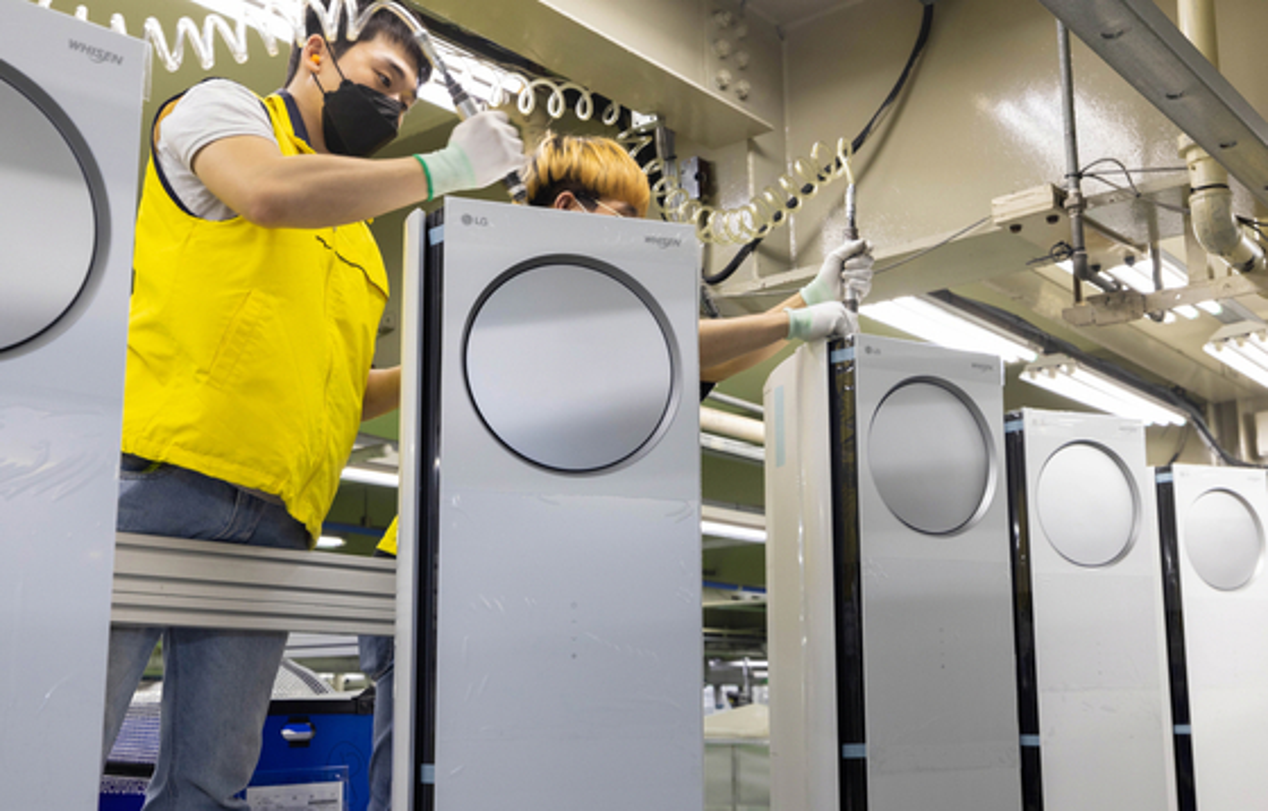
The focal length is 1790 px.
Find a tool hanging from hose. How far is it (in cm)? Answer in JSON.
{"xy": [465, 105], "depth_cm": 273.3}
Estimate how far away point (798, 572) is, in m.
2.916
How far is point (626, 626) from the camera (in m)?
2.327
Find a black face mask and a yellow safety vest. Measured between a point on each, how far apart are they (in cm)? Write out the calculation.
Black face mask: at (358, 118), depth ~ 267.4 cm
Yellow safety vest: at (250, 345), depth ~ 242.2 cm
Gap in the image plane ~ 36.3 cm
Depth gap = 267.4 - 242.2 = 25.2 cm
Straight-line distance = sqrt(gap in the image plane**2 + depth gap**2) = sqrt(36.3**2 + 25.2**2) = 44.2 cm
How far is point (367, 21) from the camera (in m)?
2.723
